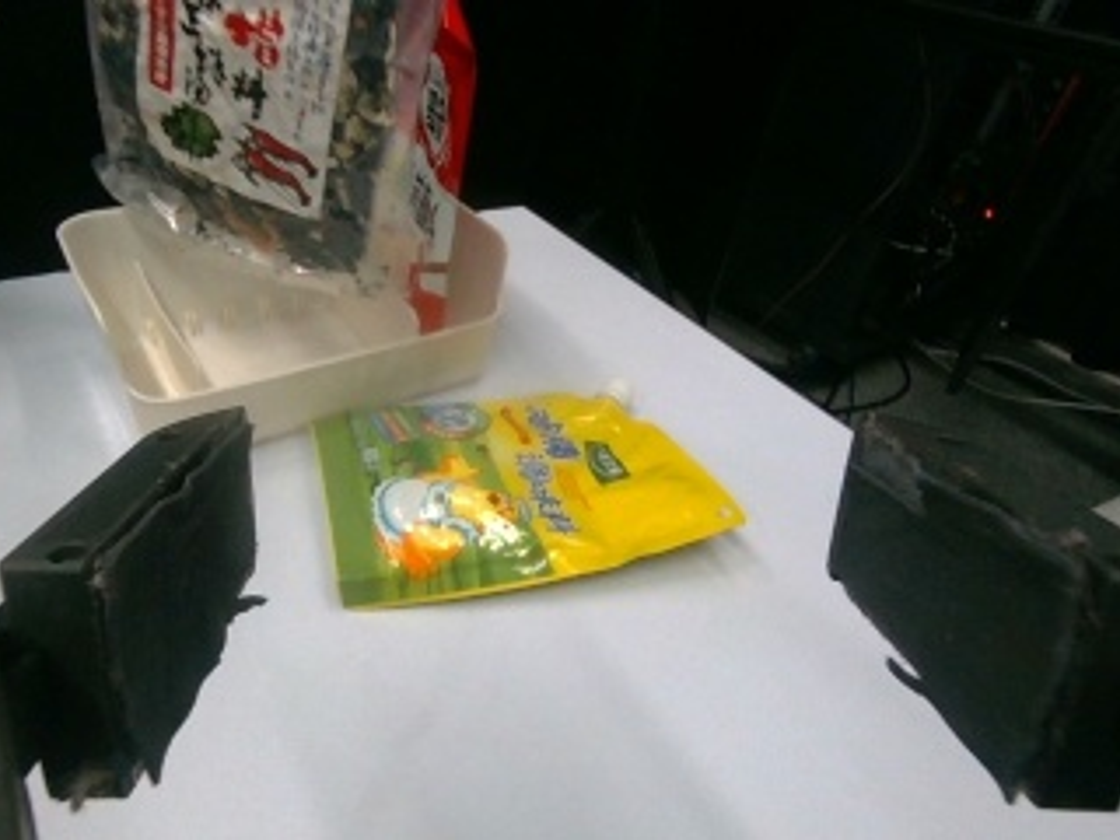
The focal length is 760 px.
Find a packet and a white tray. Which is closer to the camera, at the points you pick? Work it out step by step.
Packet: pixel (523, 491), depth ≈ 38.9 cm
White tray: pixel (229, 341), depth ≈ 47.9 cm
Depths: 38.9 < 47.9
Answer: packet
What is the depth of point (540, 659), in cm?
33.2
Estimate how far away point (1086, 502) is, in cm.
146.1
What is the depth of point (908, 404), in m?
1.670
